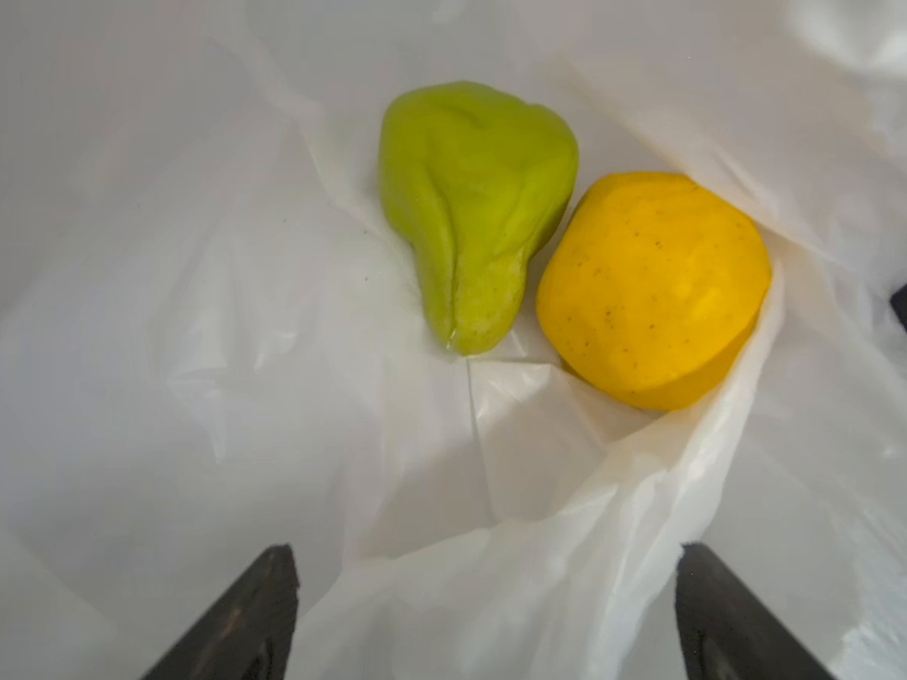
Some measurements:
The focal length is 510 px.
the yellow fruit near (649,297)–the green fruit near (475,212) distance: 59 millimetres
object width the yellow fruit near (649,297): 66 millimetres
